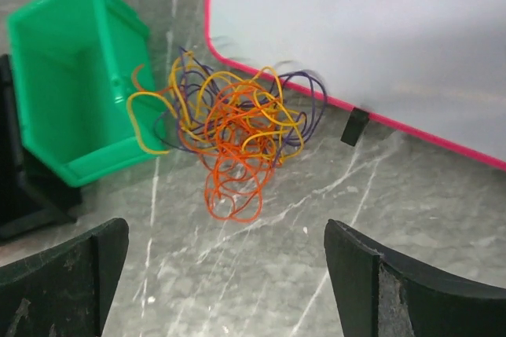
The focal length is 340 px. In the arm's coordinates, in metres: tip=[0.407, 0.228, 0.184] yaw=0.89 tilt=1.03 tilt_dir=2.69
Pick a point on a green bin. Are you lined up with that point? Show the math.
Green bin: pixel (78, 38)
Going straight down, the gripper lands at: (298, 228)
Error right in the picture ≈ -0.241 m
Error up in the picture ≈ 0.213 m
Picture right, in the arm's axes = (cos(yaw), sin(yaw)) = (cos(0.89), sin(0.89)) = (0.629, 0.777)
Picture up, in the arm's axes = (-sin(yaw), cos(yaw)) = (-0.777, 0.629)
Move = error right · picture right + error up · picture up = -0.241 · (0.629, 0.777) + 0.213 · (-0.777, 0.629) = (-0.317, -0.053) m
Target = tip + move = (0.407, 0.228) + (-0.317, -0.053) = (0.090, 0.175) m
Length of the move = √((-0.317)² + (-0.053)²) = 0.321 m
Lined up (within 0.02 m)? 0.321 ≥ 0.02, so no
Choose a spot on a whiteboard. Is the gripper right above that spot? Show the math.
Whiteboard: pixel (448, 66)
Going straight down, the gripper lands at: (298, 228)
Error right in the picture ≈ 0.114 m
Error up in the picture ≈ 0.106 m
Picture right, in the arm's axes = (cos(yaw), sin(yaw)) = (cos(0.89), sin(0.89)) = (0.629, 0.777)
Picture up, in the arm's axes = (-sin(yaw), cos(yaw)) = (-0.777, 0.629)
Move = error right · picture right + error up · picture up = 0.114 · (0.629, 0.777) + 0.106 · (-0.777, 0.629) = (-0.011, 0.155) m
Target = tip + move = (0.407, 0.228) + (-0.011, 0.155) = (0.396, 0.383) m
Length of the move = √((-0.011)² + 0.155²) = 0.155 m
Lined up (within 0.02 m)? 0.155 ≥ 0.02, so no
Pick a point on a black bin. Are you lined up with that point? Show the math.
Black bin: pixel (8, 196)
Going straight down, the gripper lands at: (298, 228)
Error right in the picture ≈ -0.352 m
Error up in the picture ≈ 0.036 m
Picture right, in the arm's axes = (cos(yaw), sin(yaw)) = (cos(0.89), sin(0.89)) = (0.629, 0.777)
Picture up, in the arm's axes = (-sin(yaw), cos(yaw)) = (-0.777, 0.629)
Move = error right · picture right + error up · picture up = -0.352 · (0.629, 0.777) + 0.036 · (-0.777, 0.629) = (-0.249, -0.251) m
Target = tip + move = (0.407, 0.228) + (-0.249, -0.251) = (0.158, -0.023) m
Length of the move = √((-0.249)² + (-0.251)²) = 0.354 m
Lined up (within 0.02 m)? 0.354 ≥ 0.02, so no
